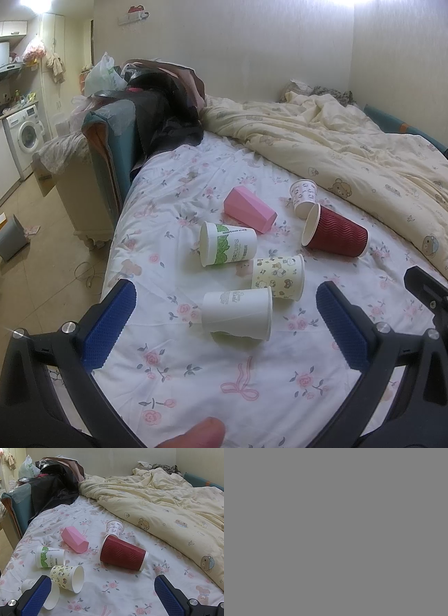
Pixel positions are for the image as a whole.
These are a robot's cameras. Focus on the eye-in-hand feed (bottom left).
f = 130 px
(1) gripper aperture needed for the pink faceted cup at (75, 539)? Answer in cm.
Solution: 6.0 centimeters
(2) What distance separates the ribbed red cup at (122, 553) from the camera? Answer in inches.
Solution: 13.3 inches
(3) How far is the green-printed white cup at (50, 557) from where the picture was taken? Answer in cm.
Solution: 33.7 centimeters
